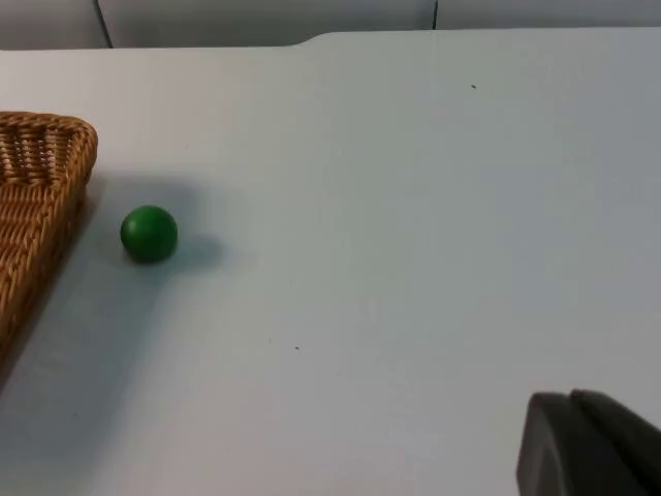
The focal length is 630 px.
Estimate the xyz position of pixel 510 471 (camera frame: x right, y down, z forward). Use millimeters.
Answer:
(109, 124, 382)

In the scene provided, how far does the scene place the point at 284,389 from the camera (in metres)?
0.426

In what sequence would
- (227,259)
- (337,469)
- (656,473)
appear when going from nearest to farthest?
(656,473)
(337,469)
(227,259)

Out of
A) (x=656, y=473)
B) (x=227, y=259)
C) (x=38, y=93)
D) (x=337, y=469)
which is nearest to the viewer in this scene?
(x=656, y=473)

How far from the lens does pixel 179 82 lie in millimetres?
675

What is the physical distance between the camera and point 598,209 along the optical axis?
53.2 centimetres

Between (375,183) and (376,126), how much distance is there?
0.276 ft

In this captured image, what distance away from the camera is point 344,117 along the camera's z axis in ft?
2.062

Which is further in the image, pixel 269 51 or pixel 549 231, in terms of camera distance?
pixel 269 51

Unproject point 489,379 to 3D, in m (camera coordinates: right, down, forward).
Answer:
(0.107, 0.077, 0.425)

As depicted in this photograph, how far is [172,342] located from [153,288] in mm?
56

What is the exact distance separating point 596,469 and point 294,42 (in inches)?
29.84

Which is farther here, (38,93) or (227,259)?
(38,93)

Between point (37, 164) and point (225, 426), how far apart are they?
297 mm

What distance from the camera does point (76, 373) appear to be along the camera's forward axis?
0.442 metres

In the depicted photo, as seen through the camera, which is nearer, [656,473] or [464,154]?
[656,473]

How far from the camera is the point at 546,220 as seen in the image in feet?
1.721

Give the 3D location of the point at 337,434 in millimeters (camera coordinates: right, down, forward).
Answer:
(5, 108, 403)

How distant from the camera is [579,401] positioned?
0.373 feet

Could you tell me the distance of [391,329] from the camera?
1.494 feet

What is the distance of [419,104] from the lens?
0.639 meters

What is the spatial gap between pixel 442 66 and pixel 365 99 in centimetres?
10.3

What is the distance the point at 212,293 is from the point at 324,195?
0.457ft
